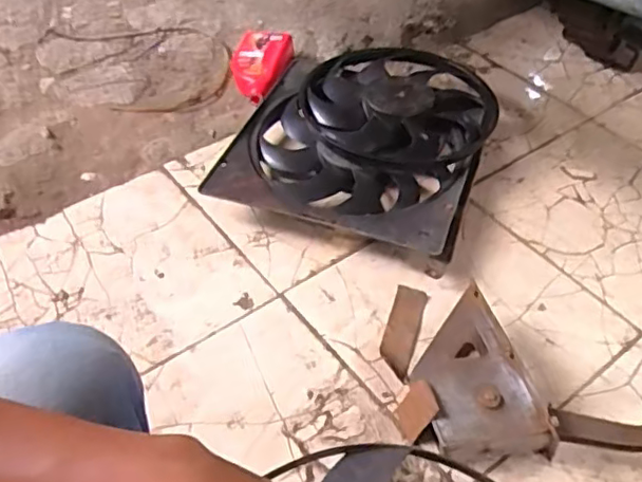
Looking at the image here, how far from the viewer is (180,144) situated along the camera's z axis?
3.899 ft

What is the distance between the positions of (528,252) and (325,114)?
0.443 meters

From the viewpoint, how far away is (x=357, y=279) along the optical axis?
100.1cm

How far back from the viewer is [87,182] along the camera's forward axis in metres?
1.102

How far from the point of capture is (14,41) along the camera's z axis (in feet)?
4.362

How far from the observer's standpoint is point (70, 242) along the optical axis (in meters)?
1.013

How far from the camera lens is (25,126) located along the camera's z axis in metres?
1.164

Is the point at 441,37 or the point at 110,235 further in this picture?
the point at 441,37

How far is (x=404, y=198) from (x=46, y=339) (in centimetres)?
80.8

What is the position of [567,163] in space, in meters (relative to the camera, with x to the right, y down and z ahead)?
(0.479, -0.151, 1.192)

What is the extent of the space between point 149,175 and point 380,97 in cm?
44.6

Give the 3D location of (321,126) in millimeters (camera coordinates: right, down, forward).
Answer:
(1, -207, 1131)

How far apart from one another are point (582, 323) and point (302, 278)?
0.441m

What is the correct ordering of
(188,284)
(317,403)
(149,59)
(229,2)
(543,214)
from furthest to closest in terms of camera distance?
1. (229,2)
2. (149,59)
3. (543,214)
4. (188,284)
5. (317,403)

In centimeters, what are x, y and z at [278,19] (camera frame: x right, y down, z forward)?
(-10.5, -54.5, 154.8)

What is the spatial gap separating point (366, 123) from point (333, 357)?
41.5cm

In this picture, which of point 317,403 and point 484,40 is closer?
point 317,403

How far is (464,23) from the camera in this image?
1.605m

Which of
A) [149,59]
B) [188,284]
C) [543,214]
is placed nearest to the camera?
[188,284]

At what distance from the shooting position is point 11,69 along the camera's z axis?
4.215 feet

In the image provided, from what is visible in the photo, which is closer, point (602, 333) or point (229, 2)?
point (602, 333)

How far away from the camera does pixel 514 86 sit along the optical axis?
1.367 meters

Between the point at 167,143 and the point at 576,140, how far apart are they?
2.627ft
